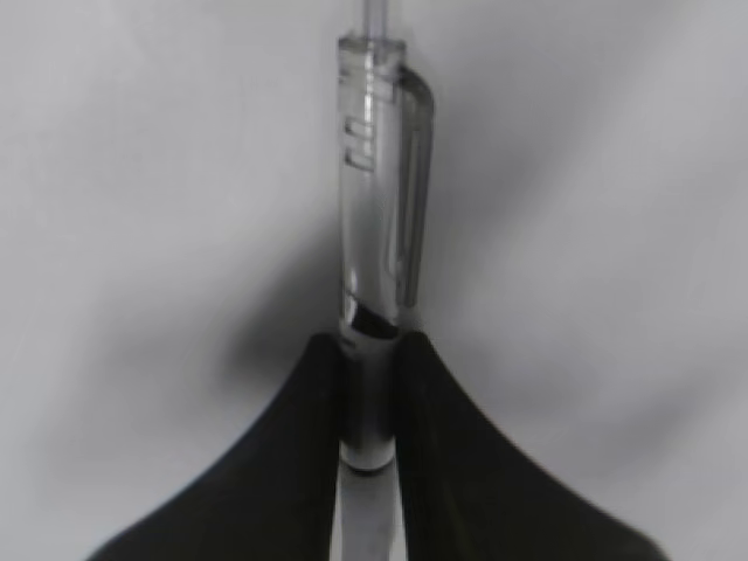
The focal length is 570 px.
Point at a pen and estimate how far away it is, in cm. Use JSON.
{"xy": [386, 102], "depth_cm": 9.4}
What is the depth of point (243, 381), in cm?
12.2
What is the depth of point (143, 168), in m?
0.100
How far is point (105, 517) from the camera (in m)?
0.137
